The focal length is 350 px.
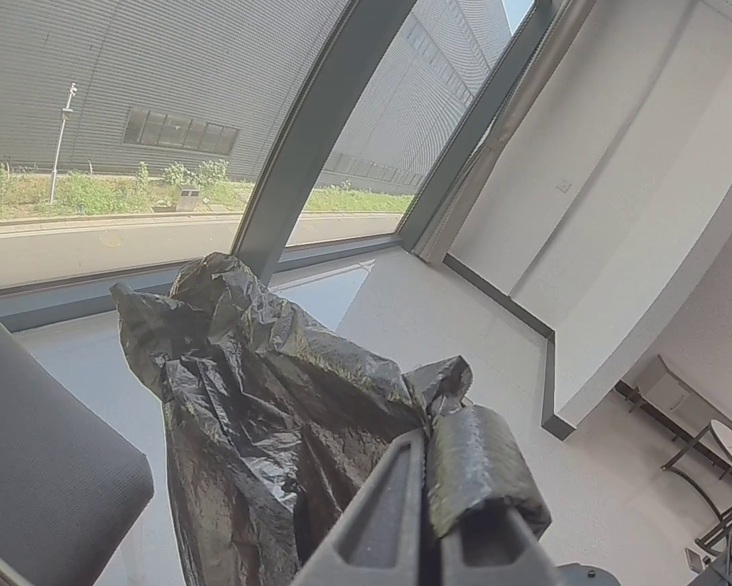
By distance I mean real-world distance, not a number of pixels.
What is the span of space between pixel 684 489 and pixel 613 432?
2.161 feet

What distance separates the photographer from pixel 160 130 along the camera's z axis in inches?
30.54

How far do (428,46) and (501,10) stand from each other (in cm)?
71.9

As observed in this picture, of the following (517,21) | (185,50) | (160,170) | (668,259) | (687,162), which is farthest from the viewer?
(517,21)

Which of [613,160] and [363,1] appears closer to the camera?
[363,1]

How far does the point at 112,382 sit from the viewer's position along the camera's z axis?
0.75 meters

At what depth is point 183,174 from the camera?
3.024 feet

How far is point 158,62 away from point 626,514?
2.26 m

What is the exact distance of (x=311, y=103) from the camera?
101.6cm

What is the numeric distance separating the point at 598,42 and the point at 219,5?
103.15 inches

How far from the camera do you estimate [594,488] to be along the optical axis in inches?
48.38

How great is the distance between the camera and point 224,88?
830 mm

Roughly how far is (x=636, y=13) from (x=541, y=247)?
6.599 ft

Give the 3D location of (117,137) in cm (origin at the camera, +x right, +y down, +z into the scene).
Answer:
(-60.5, -34.5, 69.6)

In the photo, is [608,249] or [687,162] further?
[608,249]

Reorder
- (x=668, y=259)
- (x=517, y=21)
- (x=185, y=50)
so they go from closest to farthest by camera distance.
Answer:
(x=185, y=50), (x=668, y=259), (x=517, y=21)

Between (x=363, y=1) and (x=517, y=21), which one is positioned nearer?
(x=363, y=1)

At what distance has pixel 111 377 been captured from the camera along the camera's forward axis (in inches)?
29.91

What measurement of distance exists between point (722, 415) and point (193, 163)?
11.207 ft

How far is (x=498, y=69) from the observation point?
1942mm

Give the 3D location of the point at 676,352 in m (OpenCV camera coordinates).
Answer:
(2.273, 0.521, 1.986)

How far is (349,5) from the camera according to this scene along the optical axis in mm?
882

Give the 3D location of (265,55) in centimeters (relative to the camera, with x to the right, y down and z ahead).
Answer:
(-30.5, -65.3, 84.1)
